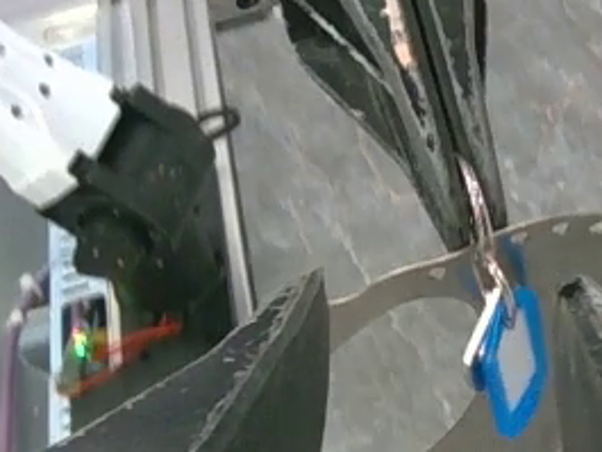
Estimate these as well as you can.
**What's the camera's distance to point (26, 191) in mm? Answer in JSON.**
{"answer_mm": 518}

**Distance of point (237, 42) from camera < 1000 millimetres? Answer in JSON.**
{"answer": true}

**Estimate how far from the lens point (371, 48) is. Report lengths in mm. Answer in JSON.**
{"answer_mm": 201}

**Of point (360, 405) and point (44, 287), which sits deeper in the scene? Answer in JSON.**
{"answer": "point (44, 287)"}

**Give me the depth of point (582, 307). Report lengths in mm. Answer in JSON.**
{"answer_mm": 123}

**What's the range from the camera to point (521, 212) in mm? Answer in JSON.**
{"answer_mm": 617}

**Length of the straight line joining point (521, 212) and point (582, 307) in mm? Answer in JSON.**
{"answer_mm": 506}

**Say how far point (371, 48) is from point (237, 42). Report lengths in mm. Answer in JSON.**
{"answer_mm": 585}

